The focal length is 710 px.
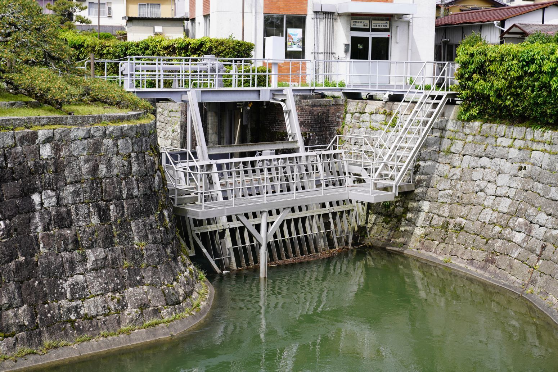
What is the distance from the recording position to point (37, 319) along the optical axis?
40.0ft

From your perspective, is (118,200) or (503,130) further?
(503,130)

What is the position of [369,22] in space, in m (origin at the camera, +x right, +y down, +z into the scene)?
(3.67, -6.64, 28.91)

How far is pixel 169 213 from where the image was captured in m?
15.2

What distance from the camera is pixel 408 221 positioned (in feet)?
67.7

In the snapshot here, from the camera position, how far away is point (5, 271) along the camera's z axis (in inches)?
472

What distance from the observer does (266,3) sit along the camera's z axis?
27.9m

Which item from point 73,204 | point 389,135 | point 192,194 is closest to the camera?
point 73,204

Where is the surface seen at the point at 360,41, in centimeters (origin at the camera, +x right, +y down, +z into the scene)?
(335, -590, 2909)

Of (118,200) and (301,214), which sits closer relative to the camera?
(118,200)

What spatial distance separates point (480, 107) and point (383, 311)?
257 inches

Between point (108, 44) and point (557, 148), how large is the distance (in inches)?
808

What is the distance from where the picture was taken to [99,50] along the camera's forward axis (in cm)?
3106

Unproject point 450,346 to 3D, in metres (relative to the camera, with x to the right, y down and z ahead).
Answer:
(3.38, 3.16, 13.99)

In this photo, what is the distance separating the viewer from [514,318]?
50.2 feet

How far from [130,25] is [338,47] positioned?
14.0 m

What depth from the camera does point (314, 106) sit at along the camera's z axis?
75.0ft

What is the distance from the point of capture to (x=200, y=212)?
16203 mm

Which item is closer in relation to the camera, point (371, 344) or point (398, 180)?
point (371, 344)

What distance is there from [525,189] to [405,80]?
7287 mm

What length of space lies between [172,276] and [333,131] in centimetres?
1056

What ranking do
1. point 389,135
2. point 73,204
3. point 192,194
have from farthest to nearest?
point 389,135 → point 192,194 → point 73,204

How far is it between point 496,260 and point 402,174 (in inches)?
132
